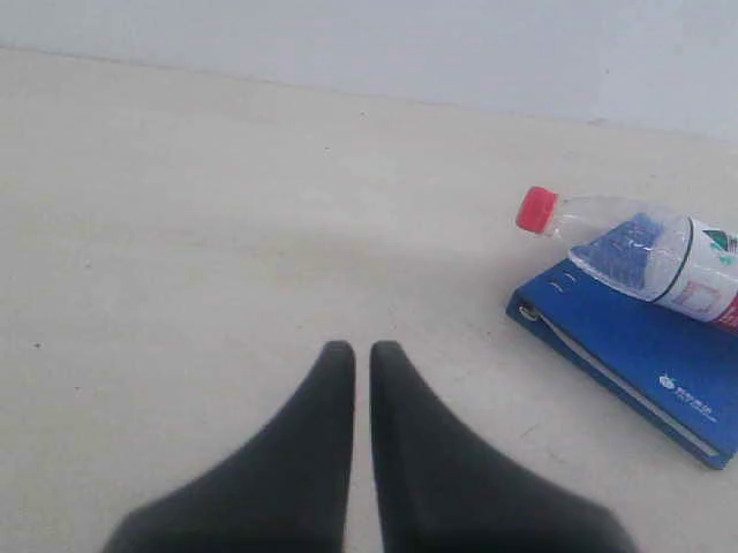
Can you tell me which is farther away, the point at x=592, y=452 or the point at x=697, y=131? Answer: I think the point at x=697, y=131.
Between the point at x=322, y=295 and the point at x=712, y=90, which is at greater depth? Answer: That's the point at x=712, y=90.
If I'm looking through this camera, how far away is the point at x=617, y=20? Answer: Somewhere near 580 mm.
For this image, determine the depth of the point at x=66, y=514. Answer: Its depth is about 238 mm.
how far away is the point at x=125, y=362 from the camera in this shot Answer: Around 303 mm.
